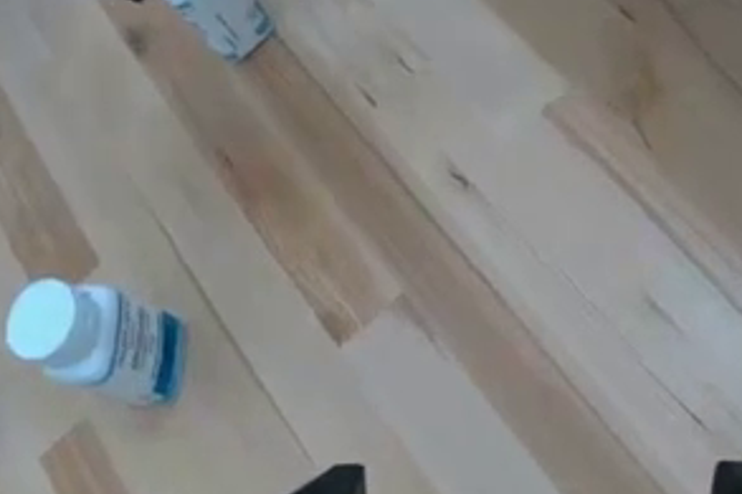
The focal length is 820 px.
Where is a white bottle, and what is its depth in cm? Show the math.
Location: (105, 343)
Edges: (12, 312), (181, 364)
Span in the image = sqrt((181 - 12)^2 + (364 - 312)^2) = 177 px
Real span: about 8.5 cm
Distance from the camera = focal length * real span / span in the image = 820 * 8.5 / 177 = 39.4 cm
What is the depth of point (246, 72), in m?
0.483
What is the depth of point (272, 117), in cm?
46.8
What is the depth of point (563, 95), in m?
0.414
